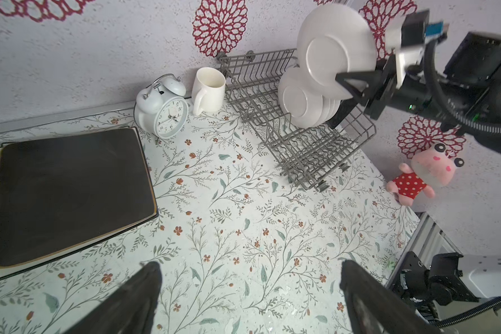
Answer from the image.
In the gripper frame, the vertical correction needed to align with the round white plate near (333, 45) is 113 millimeters up.
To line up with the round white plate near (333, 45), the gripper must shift right.
